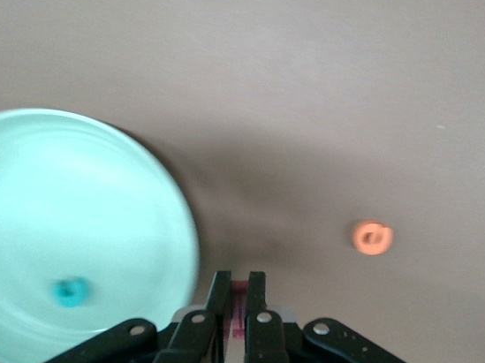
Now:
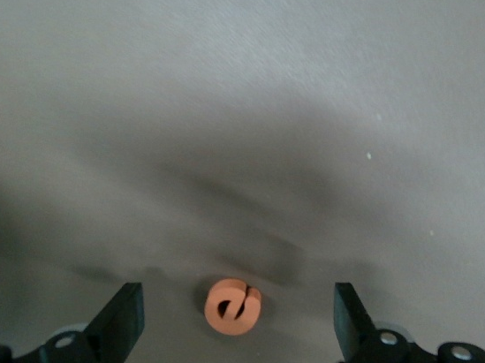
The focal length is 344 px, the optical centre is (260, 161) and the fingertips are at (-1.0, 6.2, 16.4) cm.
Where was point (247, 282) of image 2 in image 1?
[377, 221]
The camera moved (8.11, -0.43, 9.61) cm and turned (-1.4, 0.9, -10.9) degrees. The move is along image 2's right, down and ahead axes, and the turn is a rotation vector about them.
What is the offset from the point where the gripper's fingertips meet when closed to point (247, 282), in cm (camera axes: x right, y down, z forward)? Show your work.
Match in image 1: (377, 221)
Lens distortion: small
Without the rotation = (377, 221) rotated by (1.4, -0.9, 10.9) degrees = (358, 232)
Parallax in x = 358 - 247 = 111 px
Pixels from centre = 358 - 260 = 98 px
Depth = (focal length * move right - pixels from centre * move ahead) / parallax = (344 * 8.11 - 98 * 9.61) / 111 = (2789.84 - 941.78) / 111 = 1848.06 / 111 = 16.6 cm
Right of the camera = (x - centre x) * depth / focal length = (247 - 260) * 16.6 / 344 = -0.6 cm
Down from the camera = (y - centre y) * depth / focal length = (282 - 161) * 16.6 / 344 = 5.8 cm
From the fingertips = (right, down, depth) - fingertips = (-0.6, 5.8, 16.6) - (-1.0, 6.2, 16.4) = (0.4, -0.4, 0.2) cm
Between the fingers? yes
